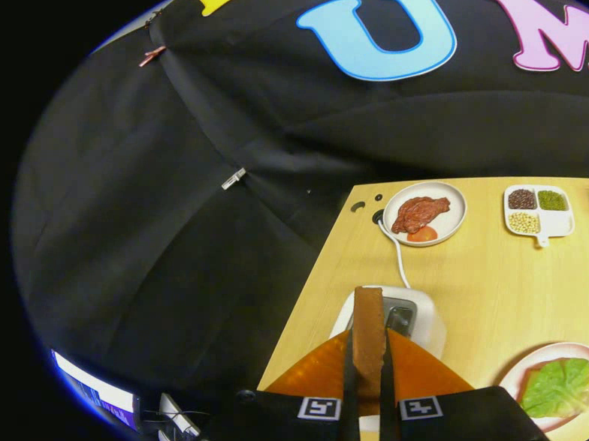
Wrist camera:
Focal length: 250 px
Please identify which of the spot at pixel x=483, y=311 and the spot at pixel x=188, y=372 is nearest the camera. Answer in JSON.
Answer: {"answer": "spot at pixel x=483, y=311"}
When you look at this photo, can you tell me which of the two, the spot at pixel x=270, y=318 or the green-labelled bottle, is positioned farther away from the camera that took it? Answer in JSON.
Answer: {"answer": null}
How far back from the lens is the divided dish (centimeters)? Answer in JSON.
Answer: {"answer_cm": 31.8}
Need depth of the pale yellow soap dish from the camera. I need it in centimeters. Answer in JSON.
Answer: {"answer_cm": null}
Measured from the camera, is the toaster farther than the spot at pixel x=301, y=100? Answer in JSON.
Answer: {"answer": false}
